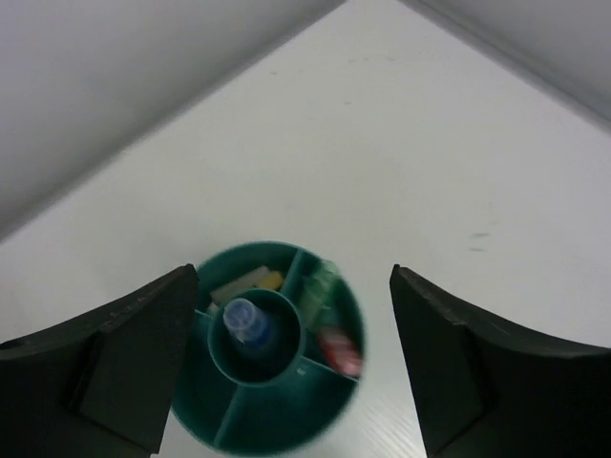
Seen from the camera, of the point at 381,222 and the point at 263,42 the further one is the point at 263,42.
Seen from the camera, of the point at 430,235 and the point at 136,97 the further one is the point at 136,97.
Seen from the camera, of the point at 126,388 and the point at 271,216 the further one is the point at 271,216.
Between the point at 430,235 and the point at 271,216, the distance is 17.2 cm.
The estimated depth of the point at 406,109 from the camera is 47.3 cm.
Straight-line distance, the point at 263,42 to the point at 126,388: 62.3 cm.
